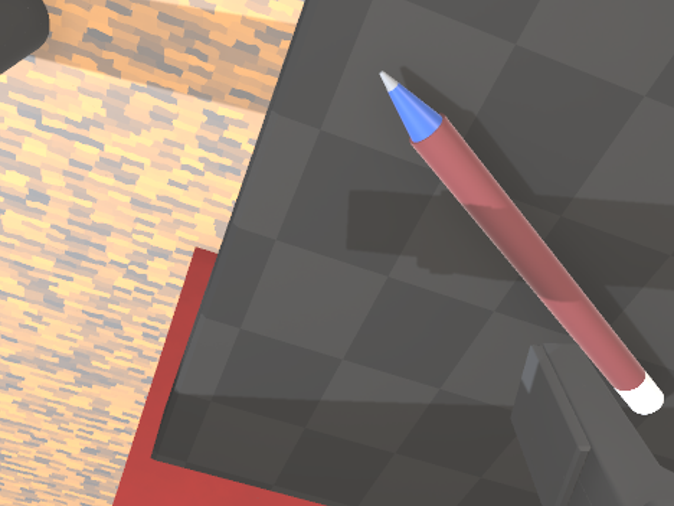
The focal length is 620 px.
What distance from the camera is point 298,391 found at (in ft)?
0.715

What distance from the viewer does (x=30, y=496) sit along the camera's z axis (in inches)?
49.44

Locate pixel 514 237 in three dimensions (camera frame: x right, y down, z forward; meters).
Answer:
(0.048, -0.004, 0.173)

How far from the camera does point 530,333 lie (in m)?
0.206

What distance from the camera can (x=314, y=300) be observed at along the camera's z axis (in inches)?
7.75

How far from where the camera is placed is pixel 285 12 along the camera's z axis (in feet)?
2.497

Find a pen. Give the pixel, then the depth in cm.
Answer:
(522, 247), 17.5 cm

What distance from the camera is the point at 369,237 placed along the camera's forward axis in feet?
0.606

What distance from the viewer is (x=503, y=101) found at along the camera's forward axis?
0.164m

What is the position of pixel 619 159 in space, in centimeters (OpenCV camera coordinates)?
(7.5, -2.5, 17.4)

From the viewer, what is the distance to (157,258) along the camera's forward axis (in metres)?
0.944

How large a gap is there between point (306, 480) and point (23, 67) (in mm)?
747
